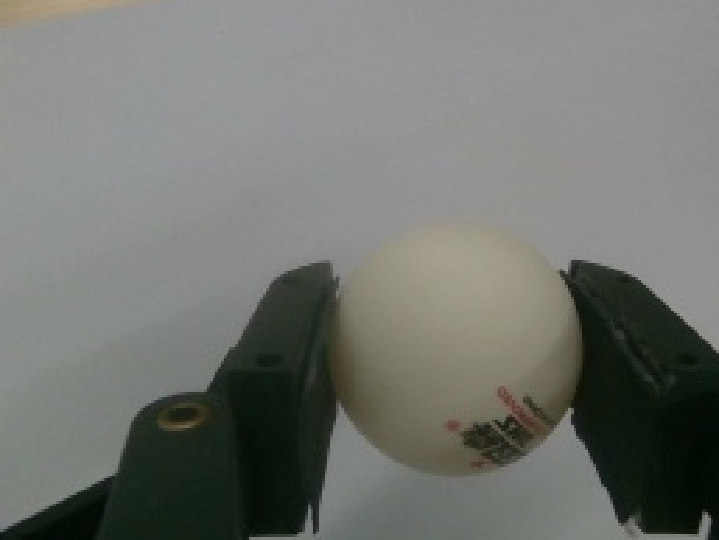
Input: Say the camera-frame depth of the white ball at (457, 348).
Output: 2.7 inches
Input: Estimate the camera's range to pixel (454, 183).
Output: 9.2 inches
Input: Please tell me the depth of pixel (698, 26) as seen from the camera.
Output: 13.0 inches
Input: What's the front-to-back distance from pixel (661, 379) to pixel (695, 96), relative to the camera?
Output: 8.8 inches
